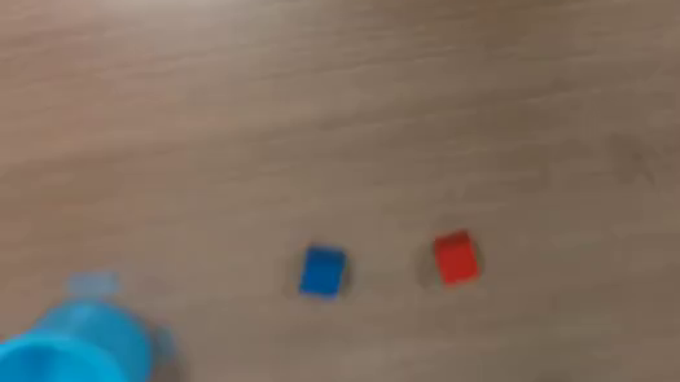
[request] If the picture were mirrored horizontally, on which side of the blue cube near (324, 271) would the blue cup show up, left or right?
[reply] right
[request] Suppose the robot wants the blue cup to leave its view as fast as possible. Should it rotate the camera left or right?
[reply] right
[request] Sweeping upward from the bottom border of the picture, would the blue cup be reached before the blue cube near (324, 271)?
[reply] yes
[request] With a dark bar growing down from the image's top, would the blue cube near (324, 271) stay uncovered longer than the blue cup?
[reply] no
